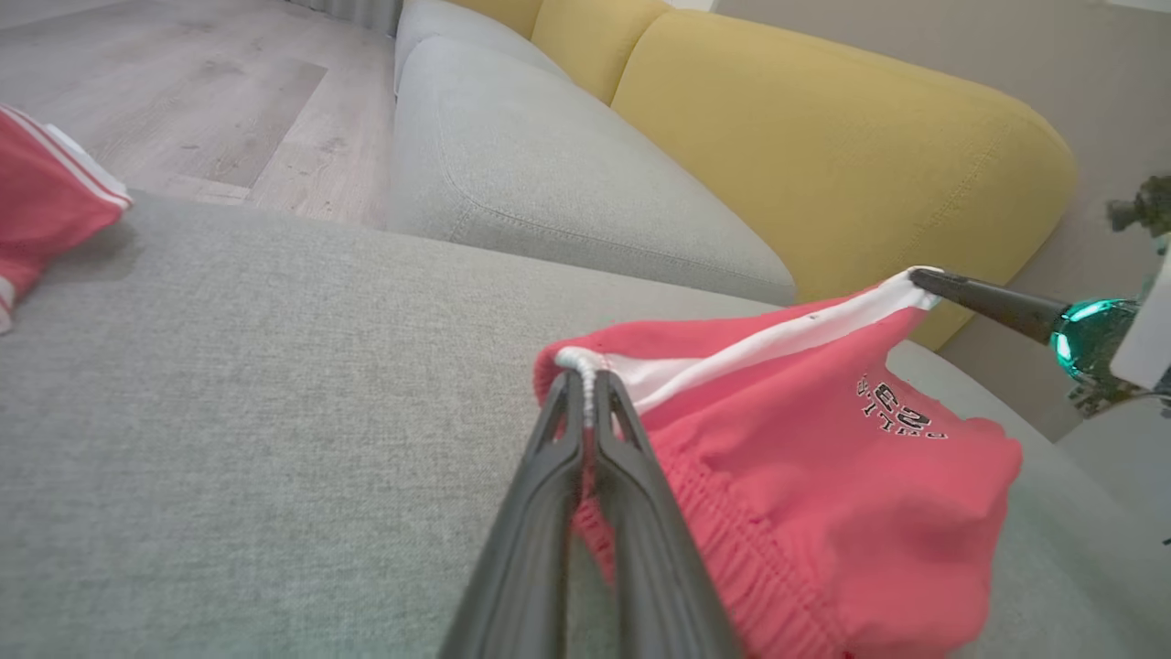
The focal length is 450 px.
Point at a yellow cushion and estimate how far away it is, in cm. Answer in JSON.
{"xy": [880, 163], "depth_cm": 65.2}
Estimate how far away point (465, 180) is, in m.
0.479
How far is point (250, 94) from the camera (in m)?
1.258
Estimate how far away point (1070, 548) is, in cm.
26.9
